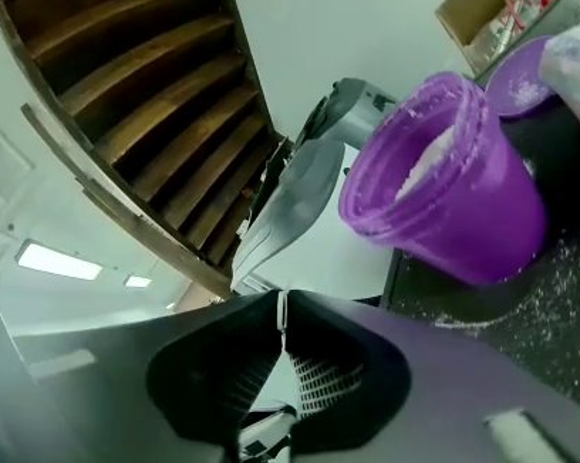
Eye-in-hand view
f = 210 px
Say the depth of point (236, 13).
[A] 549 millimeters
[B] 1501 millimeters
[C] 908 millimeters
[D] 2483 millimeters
C
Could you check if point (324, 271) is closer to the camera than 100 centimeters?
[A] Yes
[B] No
A
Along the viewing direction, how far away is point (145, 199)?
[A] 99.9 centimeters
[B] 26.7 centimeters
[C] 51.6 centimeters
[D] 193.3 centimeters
A
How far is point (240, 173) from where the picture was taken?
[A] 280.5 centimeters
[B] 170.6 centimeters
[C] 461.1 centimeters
B
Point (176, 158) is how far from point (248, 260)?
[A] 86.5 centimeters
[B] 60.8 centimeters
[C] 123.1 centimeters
A
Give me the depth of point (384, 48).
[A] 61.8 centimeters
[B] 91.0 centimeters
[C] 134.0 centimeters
B
